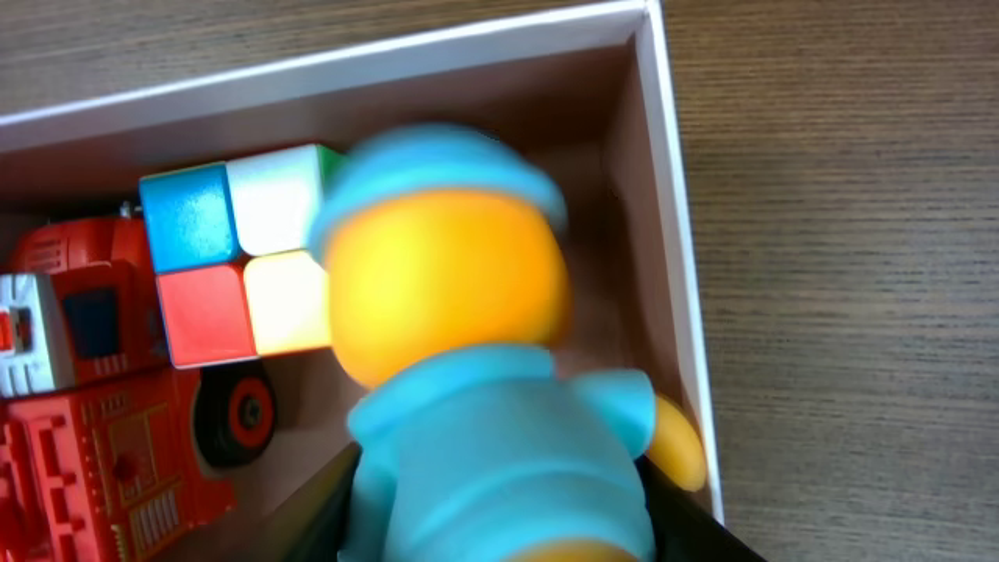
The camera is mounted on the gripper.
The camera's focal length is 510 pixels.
Q1. Across the image, toward the plush toy, which way does the coloured cube at 275,178 need to go? Left or right?
A1. right

Q2. Direction in the image for moving the plush toy to the coloured cube at 275,178? Answer up or down.
A2. up

Q3. When the coloured cube at 275,178 is moved over to the plush toy, does it end up farther from the camera or closer to it?
A3. closer

